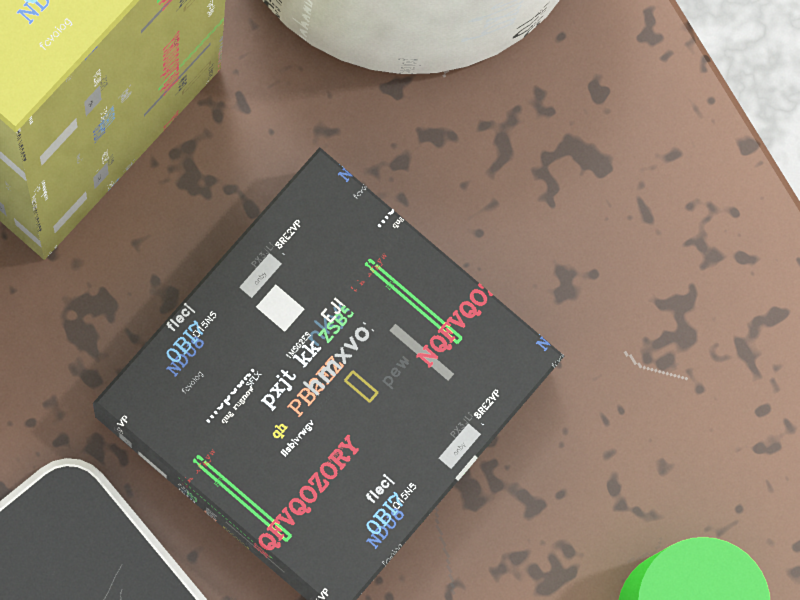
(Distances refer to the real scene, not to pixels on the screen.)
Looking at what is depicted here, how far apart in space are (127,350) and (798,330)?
0.531 ft

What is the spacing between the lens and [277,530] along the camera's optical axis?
715mm

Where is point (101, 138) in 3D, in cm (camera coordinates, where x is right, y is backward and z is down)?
(-6.6, -69.3, -3.6)

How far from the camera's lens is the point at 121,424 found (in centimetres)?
71.7

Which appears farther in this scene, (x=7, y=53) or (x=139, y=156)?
(x=139, y=156)

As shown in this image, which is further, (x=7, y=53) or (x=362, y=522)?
(x=362, y=522)

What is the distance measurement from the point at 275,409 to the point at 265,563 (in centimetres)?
4.2

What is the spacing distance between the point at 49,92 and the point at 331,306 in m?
0.132

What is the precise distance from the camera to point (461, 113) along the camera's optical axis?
762 mm

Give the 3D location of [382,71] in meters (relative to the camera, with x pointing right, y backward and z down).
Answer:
(-0.004, -0.763, -0.055)

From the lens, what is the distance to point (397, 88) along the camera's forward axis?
76.2cm

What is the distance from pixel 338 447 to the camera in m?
0.719

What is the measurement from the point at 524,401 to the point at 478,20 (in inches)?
3.48

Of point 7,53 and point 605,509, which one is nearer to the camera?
point 7,53

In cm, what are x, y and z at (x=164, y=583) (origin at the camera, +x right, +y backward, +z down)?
(-5.5, -73.0, 6.6)

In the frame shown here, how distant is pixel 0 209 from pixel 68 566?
3.32 inches

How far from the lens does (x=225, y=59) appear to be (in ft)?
2.495

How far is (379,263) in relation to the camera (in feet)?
2.385

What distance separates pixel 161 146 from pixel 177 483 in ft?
0.274

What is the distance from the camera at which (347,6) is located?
2.324 ft

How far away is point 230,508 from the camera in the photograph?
2.346 feet
